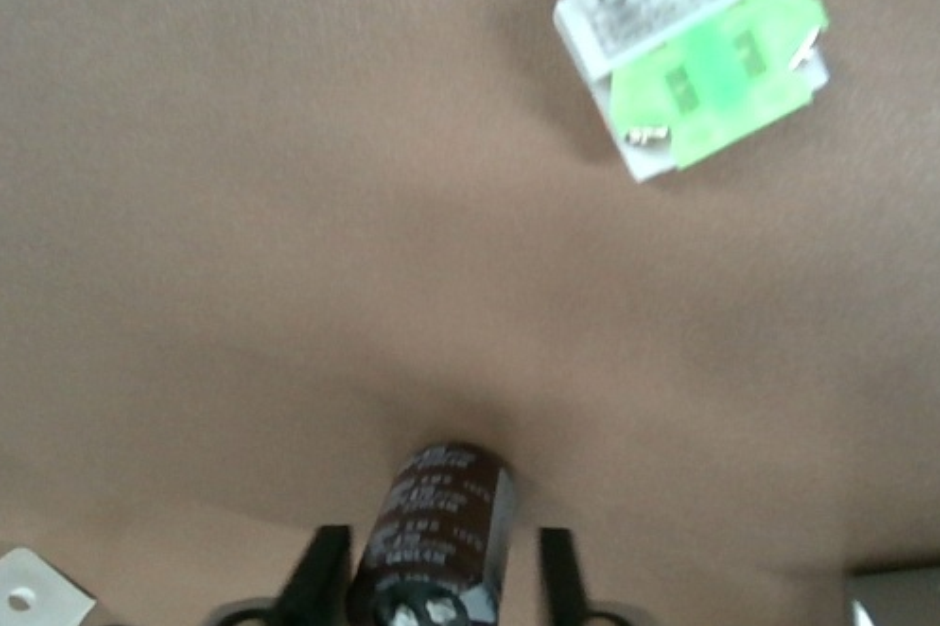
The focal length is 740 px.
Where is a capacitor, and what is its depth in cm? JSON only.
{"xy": [435, 539], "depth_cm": 13.8}
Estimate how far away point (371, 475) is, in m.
0.178
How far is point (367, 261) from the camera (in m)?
0.162
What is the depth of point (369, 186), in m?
0.157
